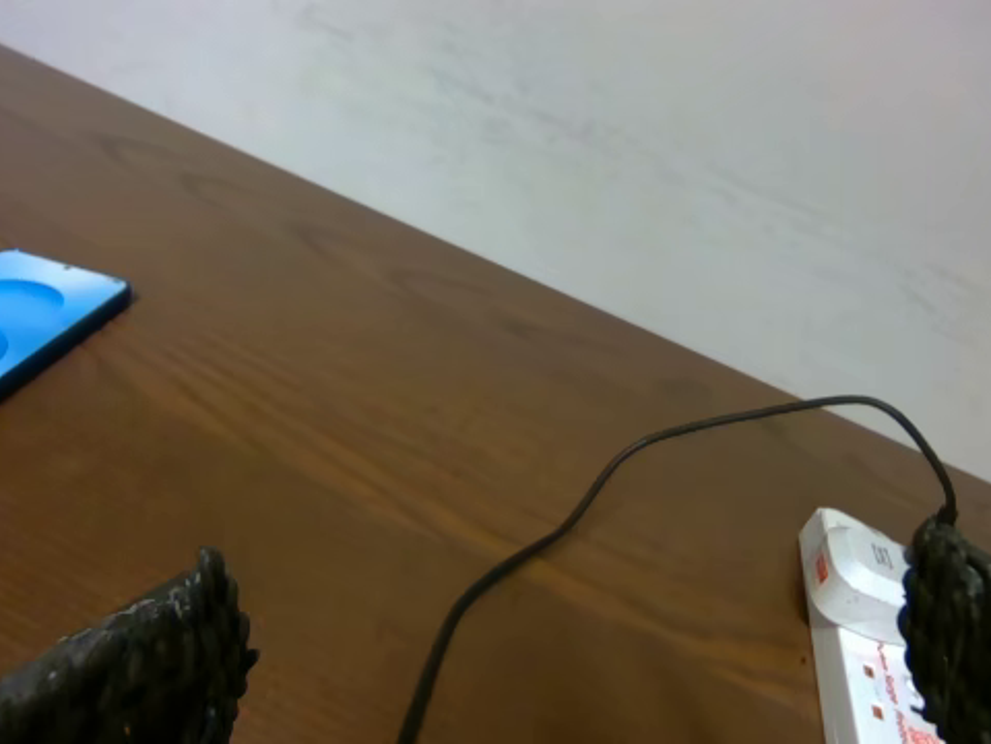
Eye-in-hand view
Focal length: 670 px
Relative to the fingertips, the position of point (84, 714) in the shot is lower.
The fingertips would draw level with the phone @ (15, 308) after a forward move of 255 mm.
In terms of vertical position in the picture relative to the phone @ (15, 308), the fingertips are further down.
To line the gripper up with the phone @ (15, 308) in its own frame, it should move 286 mm left and 45 mm down.
